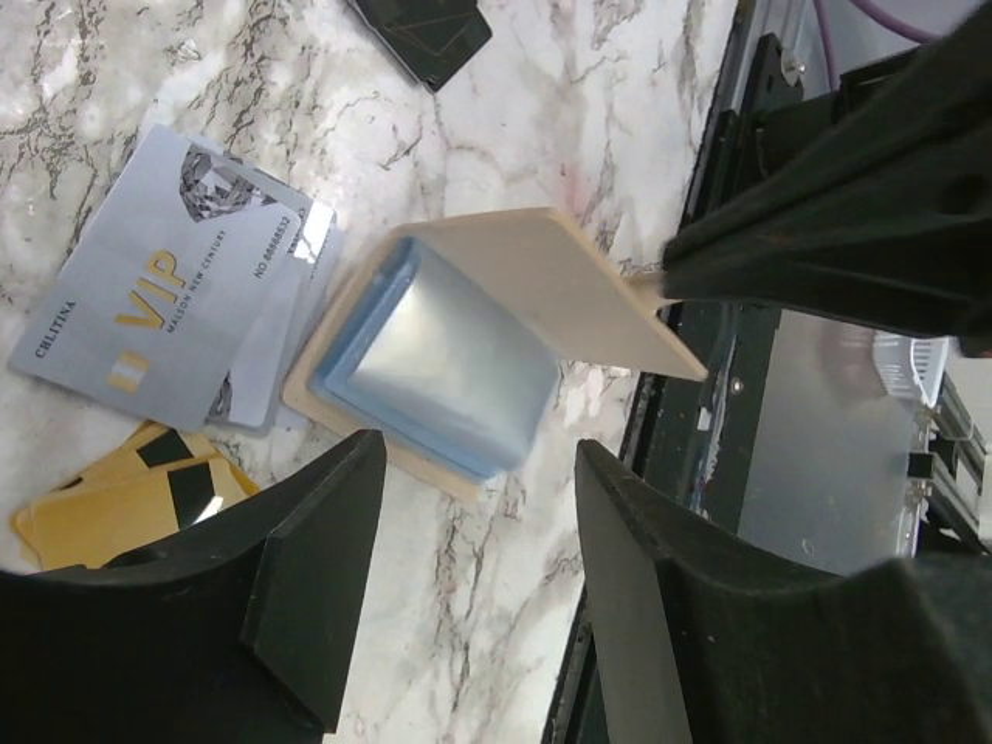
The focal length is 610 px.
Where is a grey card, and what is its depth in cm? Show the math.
Position in the image: (140, 329)
Opposite edges: (100, 400), (224, 162)
Apparent size = sqrt((224 - 100)^2 + (400 - 162)^2) = 268 px
Actual size: about 8.6 cm
Depth = focal length * actual size / apparent size = 610 * 8.6 / 268 = 19.6 cm
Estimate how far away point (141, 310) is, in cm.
18.6
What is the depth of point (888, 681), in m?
0.036
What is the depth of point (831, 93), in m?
0.414
